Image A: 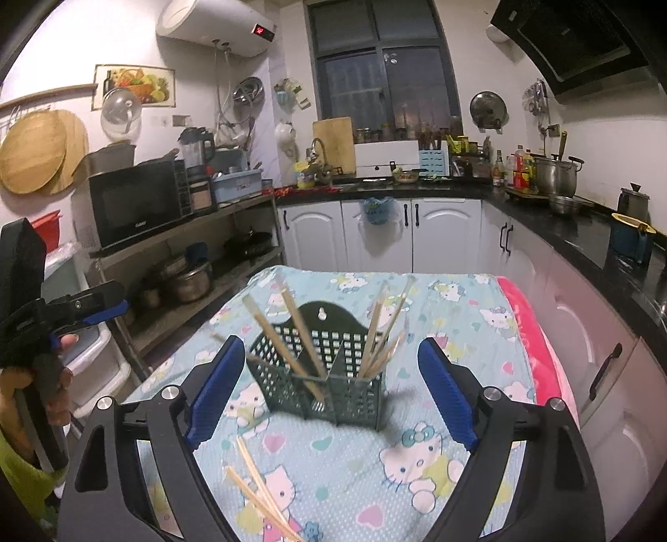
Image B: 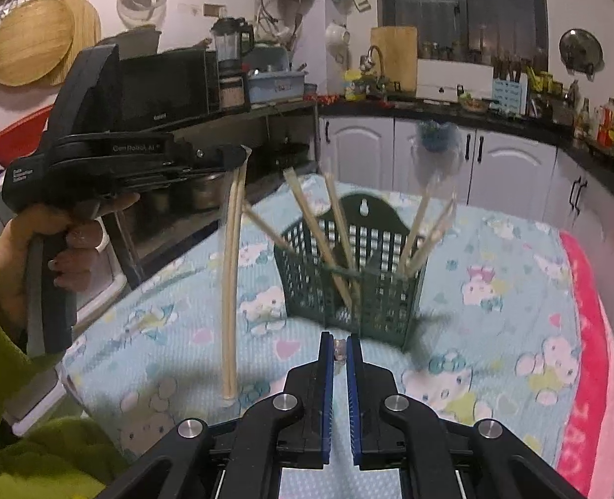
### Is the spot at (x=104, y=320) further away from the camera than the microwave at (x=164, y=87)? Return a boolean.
false

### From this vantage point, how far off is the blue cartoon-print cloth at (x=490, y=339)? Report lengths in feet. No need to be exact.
Looks like 1 foot.

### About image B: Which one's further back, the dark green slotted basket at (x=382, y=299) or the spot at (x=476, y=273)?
The spot at (x=476, y=273), I'd say.

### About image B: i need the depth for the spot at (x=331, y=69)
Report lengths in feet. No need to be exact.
Looks like 6 feet.

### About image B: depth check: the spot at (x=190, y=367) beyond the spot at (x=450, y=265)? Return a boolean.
false

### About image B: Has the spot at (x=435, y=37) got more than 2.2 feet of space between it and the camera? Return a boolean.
true

